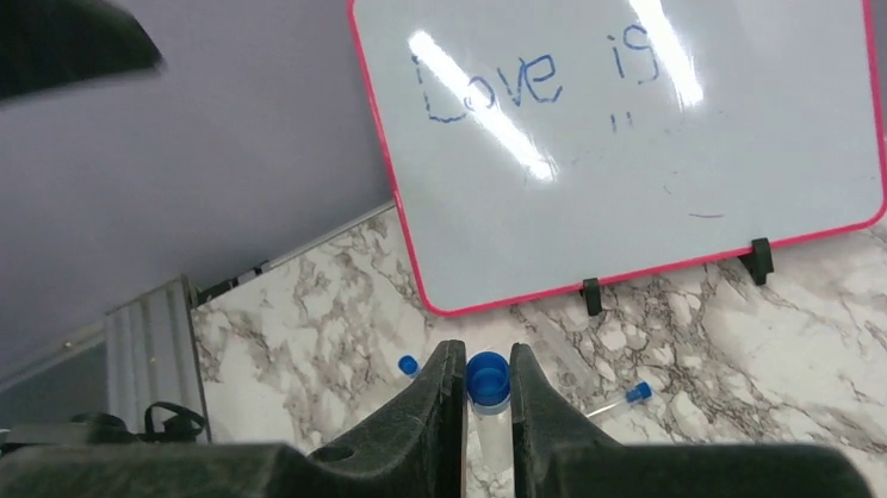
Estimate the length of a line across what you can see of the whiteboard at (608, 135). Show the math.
True size ~ 41.6 cm
Edges: (388, 158), (876, 108)
Size in the image = sqrt((876 - 388)**2 + (158 - 108)**2) = 491 px
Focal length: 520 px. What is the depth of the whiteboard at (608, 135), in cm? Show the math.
Distance = focal length * true size / size in the image = 520 * 41.6 / 491 = 44.1 cm
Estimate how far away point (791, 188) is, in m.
0.441
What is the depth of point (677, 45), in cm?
42.6
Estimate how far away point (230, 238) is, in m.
0.601
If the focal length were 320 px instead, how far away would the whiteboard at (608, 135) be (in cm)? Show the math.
Distance = focal length * true size / size in the image = 320 * 41.6 / 491 = 27.1 cm
